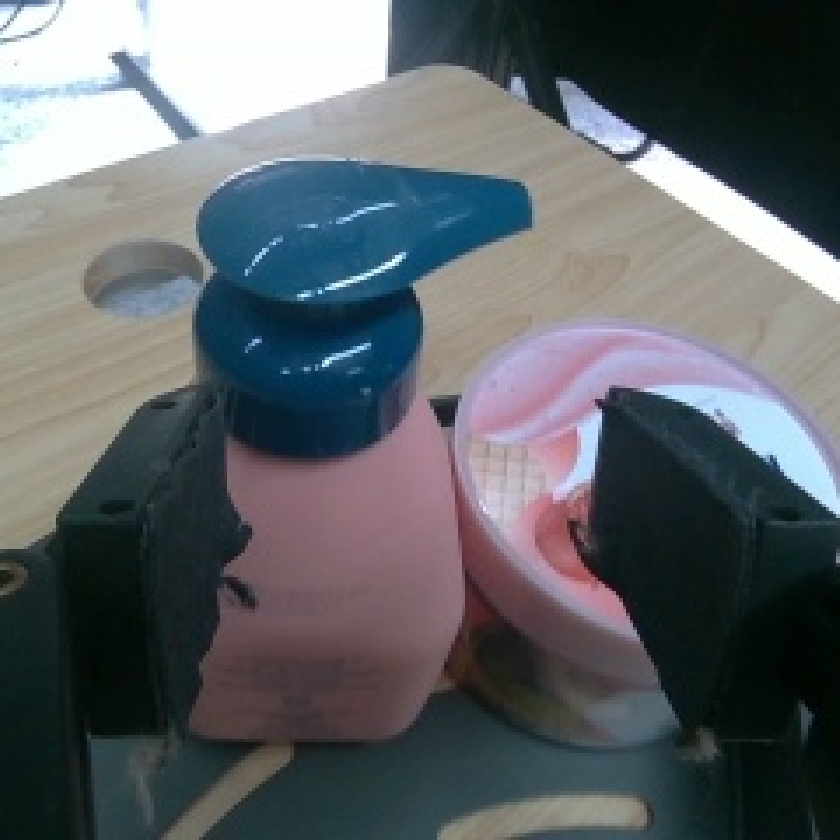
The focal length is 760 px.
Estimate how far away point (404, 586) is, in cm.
14.4
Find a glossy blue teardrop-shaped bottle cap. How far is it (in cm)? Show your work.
Pixel: (323, 232)
Opposite edges: (357, 448), (367, 165)
Size in pixels = √((367 - 357)² + (448 - 165)²) = 283 px
Real size ≈ 4.5 cm
Depth = focal length × real size / size in pixels = 760 × 4.5 / 283 = 12.1 cm
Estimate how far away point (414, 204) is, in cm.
11.5
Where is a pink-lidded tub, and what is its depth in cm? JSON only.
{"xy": [551, 659], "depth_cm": 17.4}
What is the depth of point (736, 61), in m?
1.124
